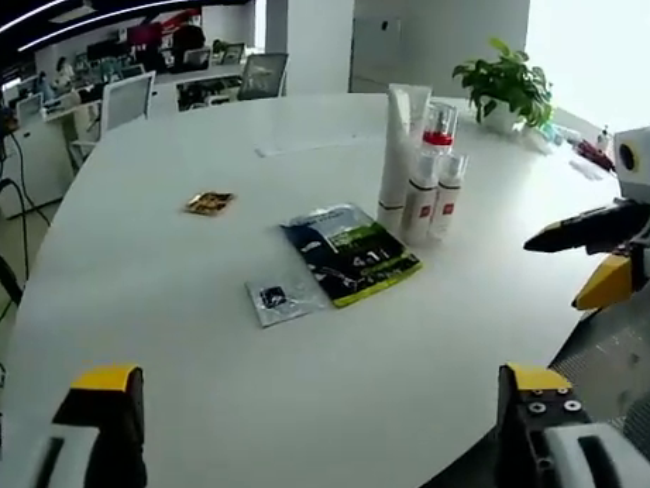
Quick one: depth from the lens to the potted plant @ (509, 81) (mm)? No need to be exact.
763 millimetres
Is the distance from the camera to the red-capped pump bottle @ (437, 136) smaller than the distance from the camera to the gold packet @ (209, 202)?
yes
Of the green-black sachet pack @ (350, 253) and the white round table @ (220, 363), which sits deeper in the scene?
the green-black sachet pack
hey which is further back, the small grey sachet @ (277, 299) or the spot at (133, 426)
the small grey sachet @ (277, 299)
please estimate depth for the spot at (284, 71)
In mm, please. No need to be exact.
1914 millimetres
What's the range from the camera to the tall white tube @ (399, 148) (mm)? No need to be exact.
322 millimetres
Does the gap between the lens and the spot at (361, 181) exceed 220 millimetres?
yes
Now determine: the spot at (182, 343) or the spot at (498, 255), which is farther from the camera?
the spot at (498, 255)
